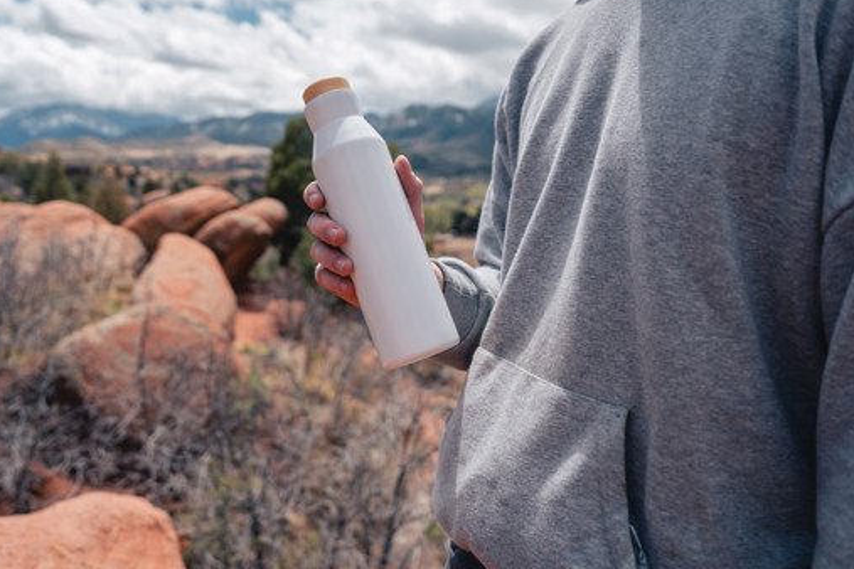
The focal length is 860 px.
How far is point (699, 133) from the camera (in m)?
0.522
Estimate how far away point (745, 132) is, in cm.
50.6
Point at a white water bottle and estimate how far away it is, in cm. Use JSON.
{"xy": [378, 229], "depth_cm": 67.0}
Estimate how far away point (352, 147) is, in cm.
67.6
